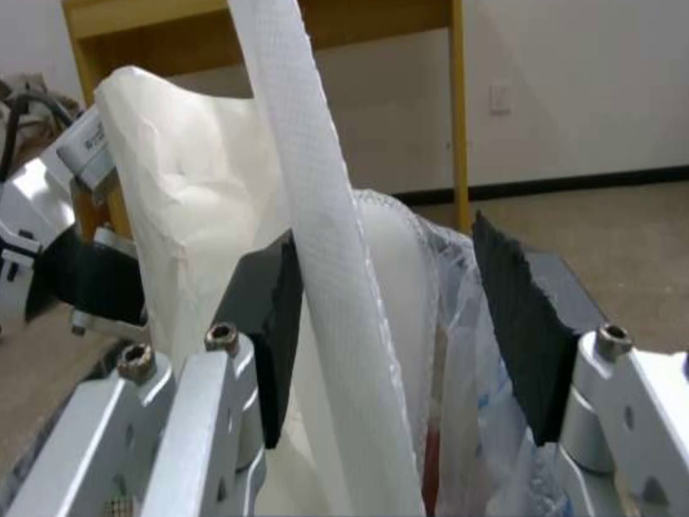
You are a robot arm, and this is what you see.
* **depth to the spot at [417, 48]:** 65.4 inches
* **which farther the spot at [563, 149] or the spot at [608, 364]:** the spot at [563, 149]
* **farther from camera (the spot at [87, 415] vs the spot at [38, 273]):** the spot at [38, 273]
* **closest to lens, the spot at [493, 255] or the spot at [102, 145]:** the spot at [493, 255]
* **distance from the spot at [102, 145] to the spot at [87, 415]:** 8.3 inches
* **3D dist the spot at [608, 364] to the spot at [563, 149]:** 74.9 inches
